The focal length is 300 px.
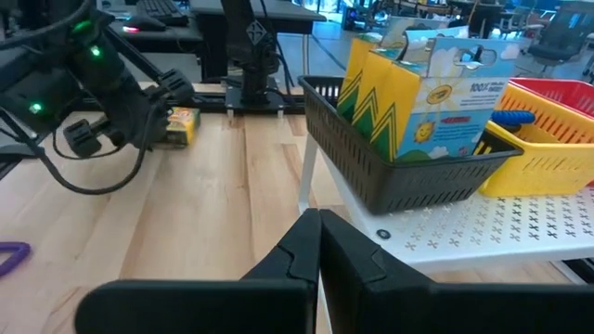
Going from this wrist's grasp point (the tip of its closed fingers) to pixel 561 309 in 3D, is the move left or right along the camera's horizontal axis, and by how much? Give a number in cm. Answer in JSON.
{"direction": "right", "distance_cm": 2.1}

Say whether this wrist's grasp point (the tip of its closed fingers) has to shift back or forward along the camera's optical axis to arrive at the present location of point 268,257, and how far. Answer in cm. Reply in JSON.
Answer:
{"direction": "back", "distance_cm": 4.0}

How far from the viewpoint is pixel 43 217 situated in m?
0.361

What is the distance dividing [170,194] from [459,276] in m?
0.381

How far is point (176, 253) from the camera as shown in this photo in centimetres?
33.7

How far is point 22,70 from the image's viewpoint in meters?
0.292

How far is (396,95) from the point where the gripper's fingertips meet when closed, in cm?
10.0

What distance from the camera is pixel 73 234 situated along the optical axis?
1.129 ft

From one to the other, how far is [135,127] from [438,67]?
0.369 m

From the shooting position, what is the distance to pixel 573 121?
0.261 meters

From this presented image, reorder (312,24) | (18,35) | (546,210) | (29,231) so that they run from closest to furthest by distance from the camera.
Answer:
(546,210) → (18,35) → (29,231) → (312,24)

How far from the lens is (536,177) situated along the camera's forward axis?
228mm

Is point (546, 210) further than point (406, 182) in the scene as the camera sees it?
Yes

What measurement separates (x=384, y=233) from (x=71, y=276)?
0.308 meters

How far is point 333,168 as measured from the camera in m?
0.253

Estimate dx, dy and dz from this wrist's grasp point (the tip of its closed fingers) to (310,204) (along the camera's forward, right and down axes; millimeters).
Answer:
(321, 12, 32)

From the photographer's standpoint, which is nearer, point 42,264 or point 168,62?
point 42,264

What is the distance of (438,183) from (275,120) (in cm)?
48.7

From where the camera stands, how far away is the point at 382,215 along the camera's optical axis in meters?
0.211

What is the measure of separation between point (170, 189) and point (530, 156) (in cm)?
40.5

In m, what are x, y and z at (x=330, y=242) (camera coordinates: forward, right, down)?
(0.083, 0.010, 0.020)

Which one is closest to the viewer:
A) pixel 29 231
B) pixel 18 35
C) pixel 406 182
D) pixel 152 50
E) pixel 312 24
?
pixel 406 182

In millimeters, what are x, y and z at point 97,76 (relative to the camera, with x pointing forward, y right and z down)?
(345, -226, -107)

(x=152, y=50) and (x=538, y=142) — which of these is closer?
(x=538, y=142)

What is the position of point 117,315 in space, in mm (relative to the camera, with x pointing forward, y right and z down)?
(35, -21, 17)

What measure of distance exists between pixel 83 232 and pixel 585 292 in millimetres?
424

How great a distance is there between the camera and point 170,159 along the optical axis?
49.0 centimetres
